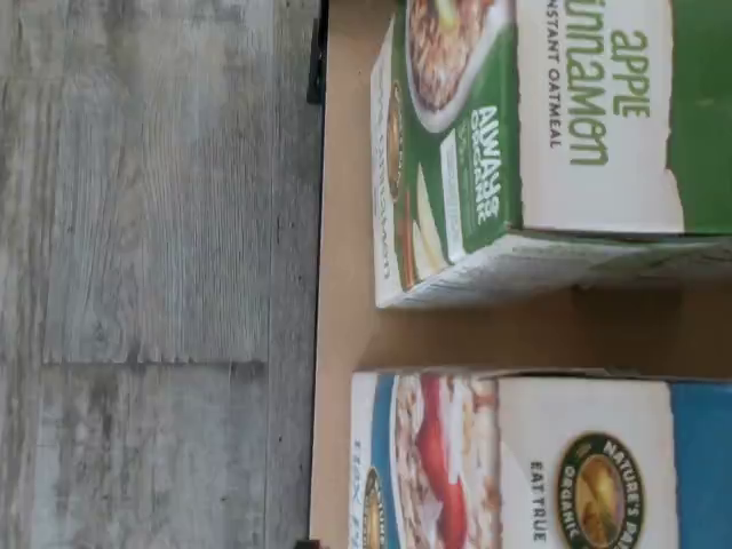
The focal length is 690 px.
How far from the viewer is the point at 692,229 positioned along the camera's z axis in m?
0.170

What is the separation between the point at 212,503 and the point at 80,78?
0.277 m

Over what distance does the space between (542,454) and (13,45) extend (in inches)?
17.08

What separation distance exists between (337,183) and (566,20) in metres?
0.209

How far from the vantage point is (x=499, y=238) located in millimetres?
171

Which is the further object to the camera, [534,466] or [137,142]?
[137,142]

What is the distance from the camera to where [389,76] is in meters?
0.299

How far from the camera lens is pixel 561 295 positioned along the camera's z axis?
1.215ft

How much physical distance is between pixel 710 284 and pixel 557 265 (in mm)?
199

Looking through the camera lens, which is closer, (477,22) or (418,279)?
(477,22)

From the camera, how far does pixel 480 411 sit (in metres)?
0.157

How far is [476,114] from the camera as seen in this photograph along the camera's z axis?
0.590 ft

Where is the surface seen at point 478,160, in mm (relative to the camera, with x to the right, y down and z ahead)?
(27, -33, 178)

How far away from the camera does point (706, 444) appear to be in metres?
0.162

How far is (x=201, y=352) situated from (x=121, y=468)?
0.264 feet

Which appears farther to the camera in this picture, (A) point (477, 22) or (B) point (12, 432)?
(B) point (12, 432)

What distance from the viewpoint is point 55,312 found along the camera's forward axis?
1.368ft

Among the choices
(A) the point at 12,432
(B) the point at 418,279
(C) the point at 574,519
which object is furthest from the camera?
(A) the point at 12,432

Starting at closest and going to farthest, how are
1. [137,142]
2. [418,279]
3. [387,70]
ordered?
[418,279]
[387,70]
[137,142]

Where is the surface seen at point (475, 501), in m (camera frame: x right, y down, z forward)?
(0.023, 0.050, 0.162)

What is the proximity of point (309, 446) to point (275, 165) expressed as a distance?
18.0cm

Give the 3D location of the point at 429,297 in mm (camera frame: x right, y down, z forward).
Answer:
(24, 5, 301)

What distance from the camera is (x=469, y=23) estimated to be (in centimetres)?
18.7
